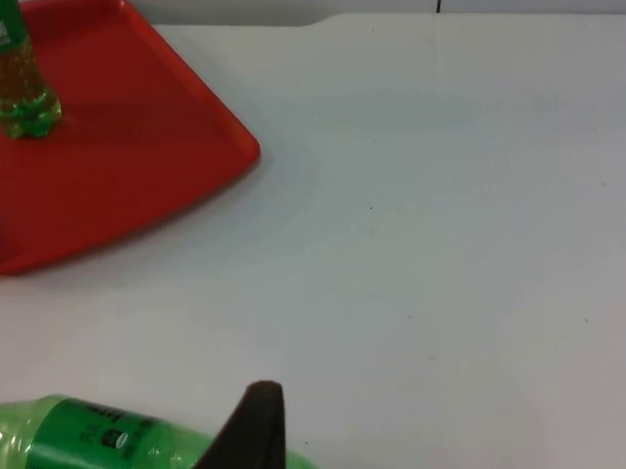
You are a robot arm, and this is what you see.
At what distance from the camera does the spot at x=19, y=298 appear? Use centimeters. around 48.0 centimeters
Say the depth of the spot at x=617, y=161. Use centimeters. around 55.6 centimeters
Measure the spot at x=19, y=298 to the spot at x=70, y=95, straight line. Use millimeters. around 254 millimeters
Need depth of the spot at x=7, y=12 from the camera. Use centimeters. around 51.4 centimeters
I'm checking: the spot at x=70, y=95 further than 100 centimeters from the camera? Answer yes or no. no
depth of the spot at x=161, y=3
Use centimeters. around 74.6 centimeters
